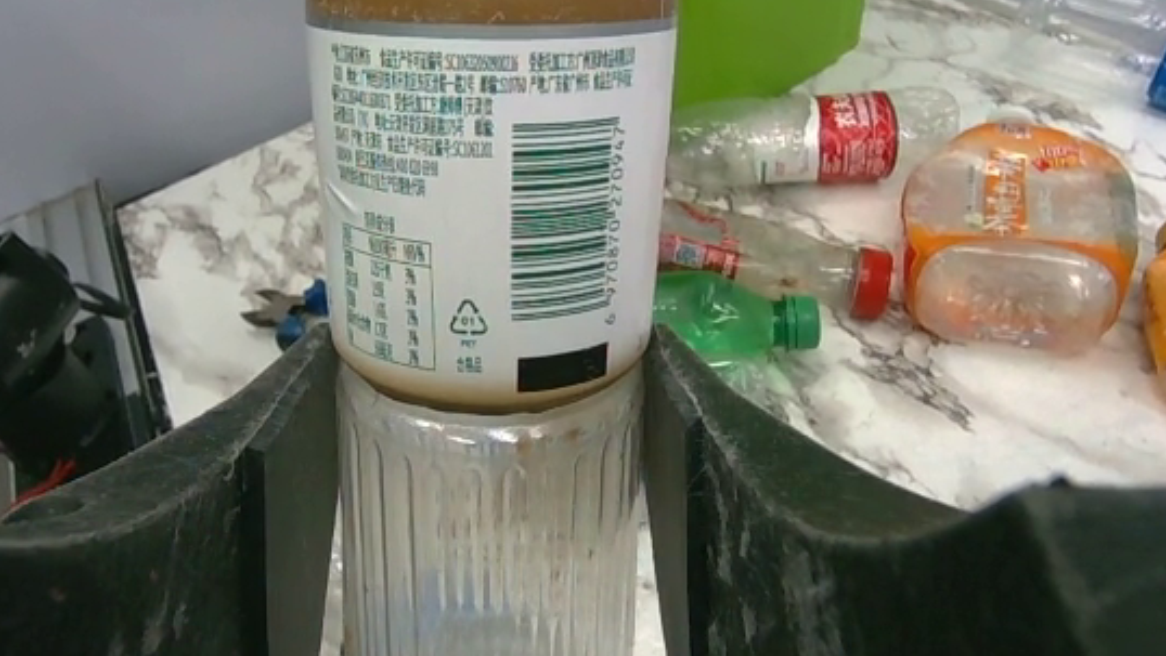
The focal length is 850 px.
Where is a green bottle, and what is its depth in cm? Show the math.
Location: (727, 323)
Endpoints: (725, 365), (743, 289)
Span in the image = √((743 - 725)² + (365 - 289)²) = 78 px
Physical span ≈ 4.3 cm
Depth = focal length × physical span / span in the image = 850 × 4.3 / 78 = 46.9 cm
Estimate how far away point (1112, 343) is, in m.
0.456
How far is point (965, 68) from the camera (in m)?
0.653
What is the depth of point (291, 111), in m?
0.811
